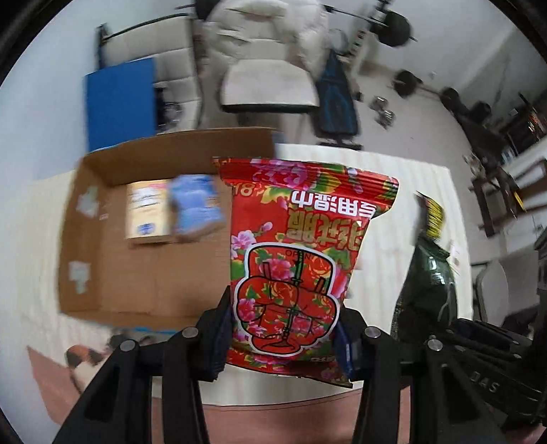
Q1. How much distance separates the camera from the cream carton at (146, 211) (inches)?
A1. Approximately 11.4 in.

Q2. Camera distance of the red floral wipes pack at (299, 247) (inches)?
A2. Somewhere near 3.4 in.

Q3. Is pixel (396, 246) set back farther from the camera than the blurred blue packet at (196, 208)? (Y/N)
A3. Y

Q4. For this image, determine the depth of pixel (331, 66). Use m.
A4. About 1.270 m from the camera.

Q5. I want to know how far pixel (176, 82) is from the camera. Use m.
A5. Its depth is about 0.685 m.

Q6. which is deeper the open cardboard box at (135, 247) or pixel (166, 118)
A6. Pixel (166, 118) is further.

